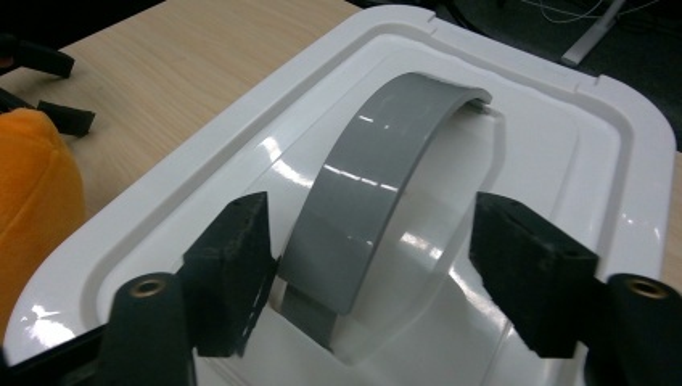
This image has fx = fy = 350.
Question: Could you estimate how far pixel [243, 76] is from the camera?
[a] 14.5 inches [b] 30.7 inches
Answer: [a] 14.5 inches

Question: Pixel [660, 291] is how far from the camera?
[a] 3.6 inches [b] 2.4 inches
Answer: [b] 2.4 inches

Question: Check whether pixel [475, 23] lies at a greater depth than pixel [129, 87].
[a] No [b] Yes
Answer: [b] Yes

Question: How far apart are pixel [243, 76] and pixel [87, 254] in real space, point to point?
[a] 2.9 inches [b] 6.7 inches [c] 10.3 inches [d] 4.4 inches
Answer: [c] 10.3 inches

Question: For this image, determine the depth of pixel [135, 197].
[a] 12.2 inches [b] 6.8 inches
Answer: [b] 6.8 inches

